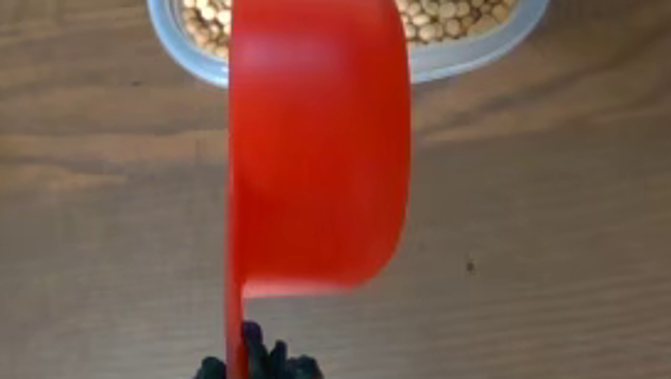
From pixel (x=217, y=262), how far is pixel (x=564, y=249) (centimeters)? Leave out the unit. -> 15.5
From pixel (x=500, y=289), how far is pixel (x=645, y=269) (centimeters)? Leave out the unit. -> 6.1
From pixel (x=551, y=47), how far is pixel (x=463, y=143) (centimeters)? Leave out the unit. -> 6.1
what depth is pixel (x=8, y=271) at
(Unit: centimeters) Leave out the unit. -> 37.6
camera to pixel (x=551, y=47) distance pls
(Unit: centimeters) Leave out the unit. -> 38.1
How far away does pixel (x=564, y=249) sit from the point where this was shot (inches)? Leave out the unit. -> 14.5
